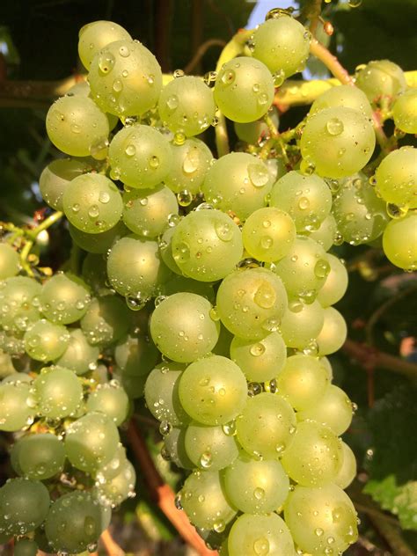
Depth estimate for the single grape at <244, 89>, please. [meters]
About 0.189 meters
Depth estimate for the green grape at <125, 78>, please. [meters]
About 0.185 meters
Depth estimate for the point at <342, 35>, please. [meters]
About 0.281 meters
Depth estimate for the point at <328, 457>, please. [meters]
About 0.186 meters
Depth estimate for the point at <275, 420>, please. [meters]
About 0.181 meters
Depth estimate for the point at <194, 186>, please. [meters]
About 0.195 meters
